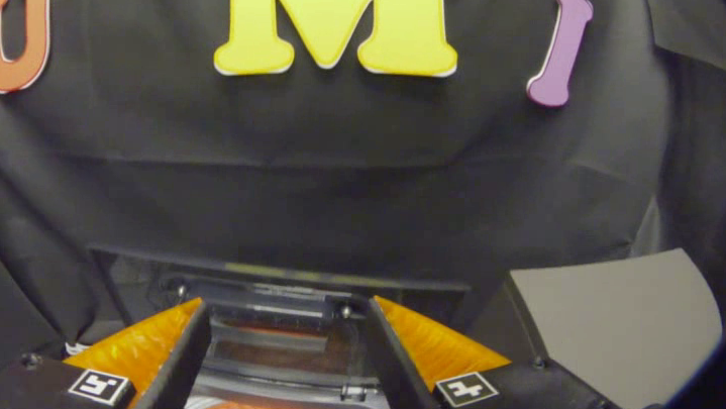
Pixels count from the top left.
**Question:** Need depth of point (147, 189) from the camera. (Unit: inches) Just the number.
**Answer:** 21.0

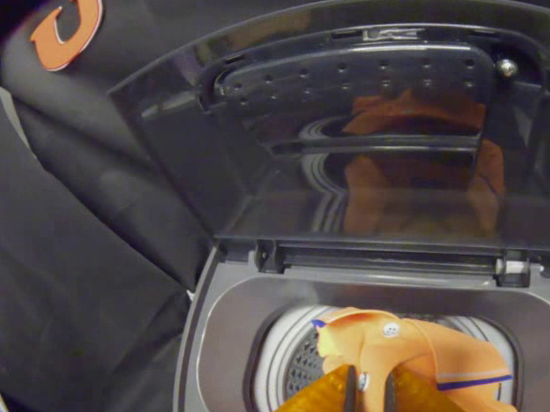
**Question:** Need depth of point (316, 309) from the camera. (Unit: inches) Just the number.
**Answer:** 12.9

